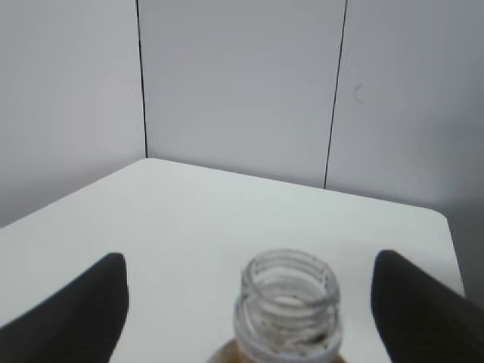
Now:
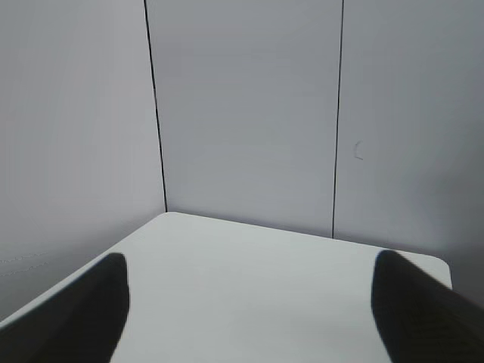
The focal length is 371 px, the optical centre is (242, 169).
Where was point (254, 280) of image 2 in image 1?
[241, 224]
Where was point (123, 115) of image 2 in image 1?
[101, 40]
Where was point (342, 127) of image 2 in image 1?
[345, 66]
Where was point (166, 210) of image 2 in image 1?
[147, 156]
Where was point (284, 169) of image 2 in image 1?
[278, 112]
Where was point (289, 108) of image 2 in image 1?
[287, 43]
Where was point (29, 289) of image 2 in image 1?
out of view
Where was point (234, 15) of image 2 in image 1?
out of view
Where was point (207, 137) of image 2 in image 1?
[194, 75]
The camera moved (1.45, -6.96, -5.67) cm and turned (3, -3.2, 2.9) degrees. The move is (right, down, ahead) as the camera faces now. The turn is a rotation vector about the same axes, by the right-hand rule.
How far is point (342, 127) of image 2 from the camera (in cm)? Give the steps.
Same point in image 1: (345, 66)
Lens distortion: small
Corrected for the turn = (345, 66) rotated by (-3, 3.2, -2.9) degrees = (361, 80)
Shift in y = 80 - 127 = -47 px
Pixels from centre = 80 - 169 = -89 px
Depth = (focal length · move down - pixels from centre · move ahead) / shift = (371 · (-6.96) - (-89) · (-5.67)) / (-47) = (-2582.16 - 504.63) / (-47) = -3086.79 / (-47) = 65.7 cm
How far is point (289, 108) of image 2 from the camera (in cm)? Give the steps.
Same point in image 1: (287, 43)
Lens distortion: small
Corrected for the turn = (287, 43) rotated by (-3, 3.2, -2.9) degrees = (301, 61)
Shift in y = 61 - 108 = -47 px
Pixels from centre = 61 - 169 = -108 px
Depth = (focal length · move down - pixels from centre · move ahead) / shift = (371 · (-6.96) - (-108) · (-5.67)) / (-47) = (-2582.16 - 612.36) / (-47) = -3194.52 / (-47) = 68.0 cm
